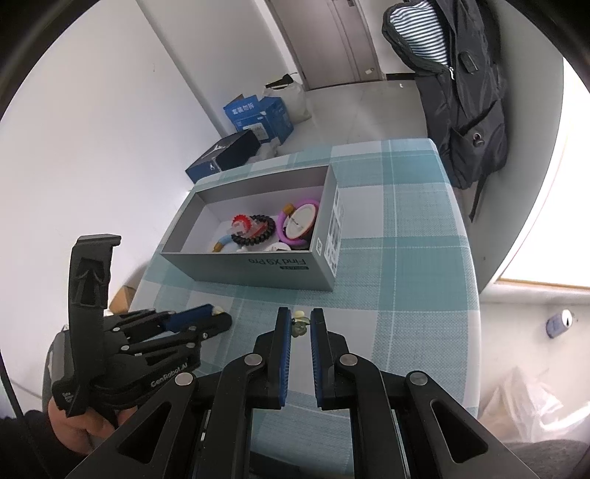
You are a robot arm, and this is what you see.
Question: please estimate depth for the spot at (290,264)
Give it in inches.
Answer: 6.5

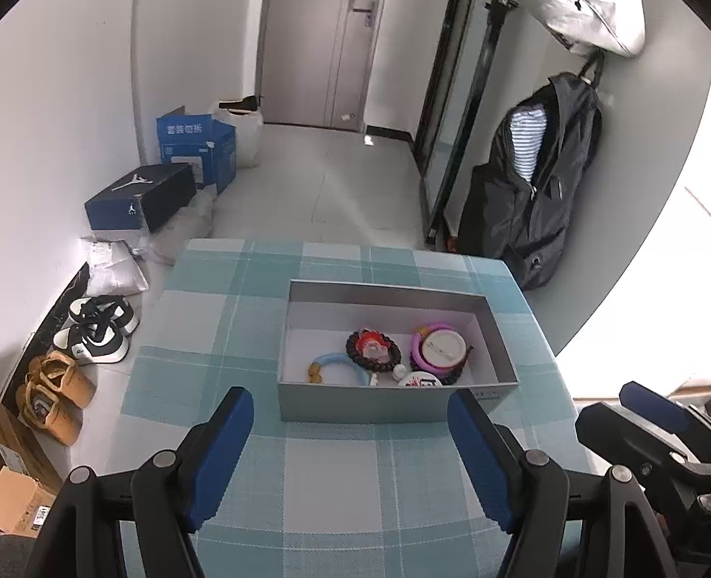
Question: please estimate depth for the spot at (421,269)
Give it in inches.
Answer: 15.7

